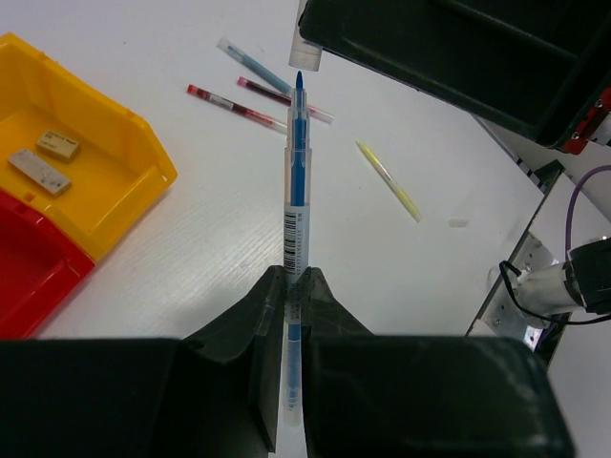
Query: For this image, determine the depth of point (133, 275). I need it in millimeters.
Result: approximately 363mm
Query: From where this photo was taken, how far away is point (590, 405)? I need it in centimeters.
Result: approximately 52cm
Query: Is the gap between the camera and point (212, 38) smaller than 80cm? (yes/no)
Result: yes
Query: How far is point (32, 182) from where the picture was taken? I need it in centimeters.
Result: approximately 35cm
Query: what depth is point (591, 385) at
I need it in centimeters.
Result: approximately 54cm
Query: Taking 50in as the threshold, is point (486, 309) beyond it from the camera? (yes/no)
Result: no
